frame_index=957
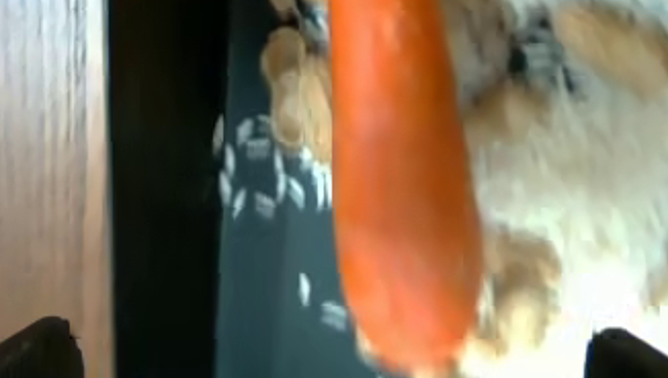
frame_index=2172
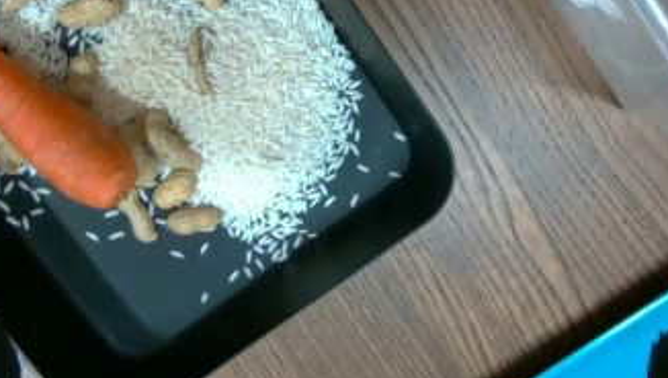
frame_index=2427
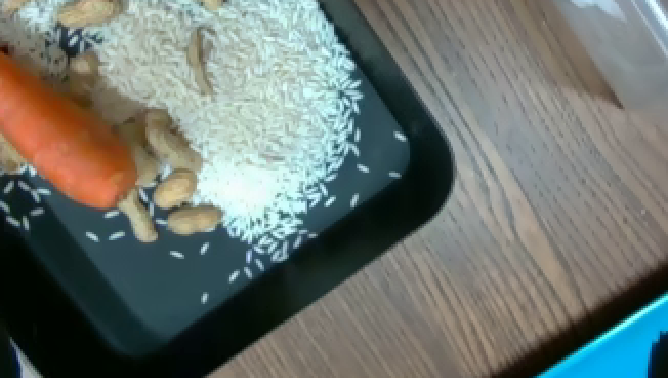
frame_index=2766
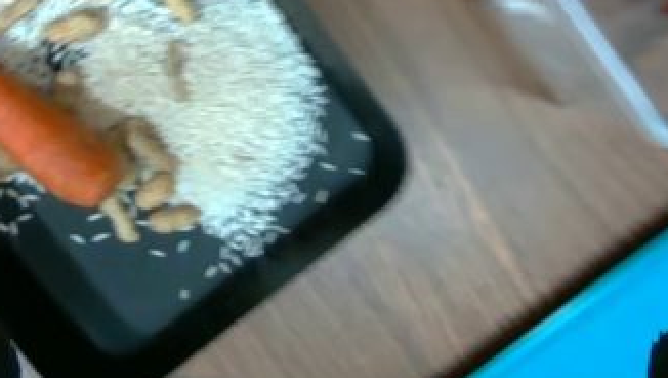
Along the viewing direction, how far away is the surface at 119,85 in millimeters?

Looks like 309 mm.

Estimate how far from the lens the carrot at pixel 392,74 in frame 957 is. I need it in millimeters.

Around 125 mm.

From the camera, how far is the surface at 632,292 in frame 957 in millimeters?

Depth: 159 mm.

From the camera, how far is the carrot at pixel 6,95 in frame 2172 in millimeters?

The camera is 261 mm from the carrot at pixel 6,95 in frame 2172.

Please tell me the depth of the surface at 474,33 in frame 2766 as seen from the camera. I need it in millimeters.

I'd estimate 332 mm.

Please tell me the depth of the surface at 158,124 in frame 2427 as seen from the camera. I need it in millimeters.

286 mm from the camera.

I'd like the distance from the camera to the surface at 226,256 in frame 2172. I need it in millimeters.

Maybe 308 mm.

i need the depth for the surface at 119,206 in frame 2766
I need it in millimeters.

That's 320 mm.

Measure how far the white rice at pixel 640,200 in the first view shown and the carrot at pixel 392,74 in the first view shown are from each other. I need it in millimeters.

My estimate is 67 mm.

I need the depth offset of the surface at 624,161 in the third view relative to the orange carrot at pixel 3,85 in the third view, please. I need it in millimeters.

About 53 mm further away.

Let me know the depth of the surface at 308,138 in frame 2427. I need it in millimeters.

296 mm from the camera.

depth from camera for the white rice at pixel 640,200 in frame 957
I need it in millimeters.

149 mm or so.

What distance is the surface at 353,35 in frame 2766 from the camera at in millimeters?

325 mm or so.

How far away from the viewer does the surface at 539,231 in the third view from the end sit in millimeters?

Its depth is about 319 mm.

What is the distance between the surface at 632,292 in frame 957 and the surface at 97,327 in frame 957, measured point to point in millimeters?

They're about 155 mm apart.

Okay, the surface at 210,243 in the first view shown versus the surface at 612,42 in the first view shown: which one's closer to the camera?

Going with the surface at 612,42 in the first view shown.

